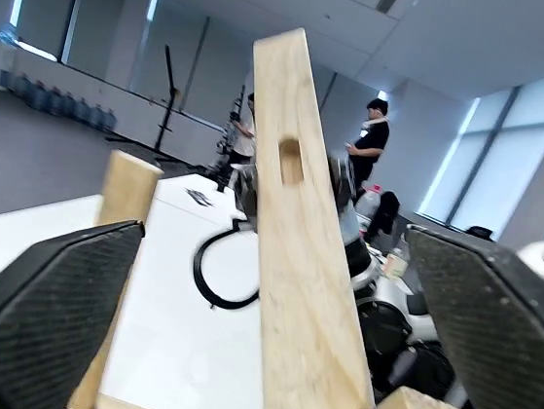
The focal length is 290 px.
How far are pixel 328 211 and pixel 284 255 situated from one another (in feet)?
0.11

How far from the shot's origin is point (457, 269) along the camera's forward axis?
6.9cm

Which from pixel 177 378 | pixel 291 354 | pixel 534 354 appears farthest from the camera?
pixel 177 378

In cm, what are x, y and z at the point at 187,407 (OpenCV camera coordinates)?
(-9.4, 22.5, 32.0)

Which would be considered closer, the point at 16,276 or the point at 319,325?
the point at 16,276

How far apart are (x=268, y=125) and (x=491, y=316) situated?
6.06 inches

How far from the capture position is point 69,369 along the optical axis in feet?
0.21

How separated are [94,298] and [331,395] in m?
0.08

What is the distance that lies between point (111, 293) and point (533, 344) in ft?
0.32

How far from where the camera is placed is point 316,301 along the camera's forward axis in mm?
123

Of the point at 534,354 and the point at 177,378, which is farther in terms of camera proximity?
the point at 177,378

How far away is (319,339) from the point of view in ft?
0.37

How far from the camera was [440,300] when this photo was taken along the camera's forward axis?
0.08 meters

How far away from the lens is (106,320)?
8.1cm

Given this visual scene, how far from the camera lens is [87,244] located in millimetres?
73

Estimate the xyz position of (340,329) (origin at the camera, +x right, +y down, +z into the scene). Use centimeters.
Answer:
(2.7, 5.0, 11.5)

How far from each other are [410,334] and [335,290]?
0.844 ft

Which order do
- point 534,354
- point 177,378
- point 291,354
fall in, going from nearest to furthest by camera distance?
point 534,354 → point 291,354 → point 177,378

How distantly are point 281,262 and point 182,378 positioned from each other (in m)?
0.31

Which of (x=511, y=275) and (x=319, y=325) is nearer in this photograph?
(x=511, y=275)

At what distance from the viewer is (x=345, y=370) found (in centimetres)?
10.5

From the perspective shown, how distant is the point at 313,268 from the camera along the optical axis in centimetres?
13.3

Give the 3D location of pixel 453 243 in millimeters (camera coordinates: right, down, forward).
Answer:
(46, 10, 73)
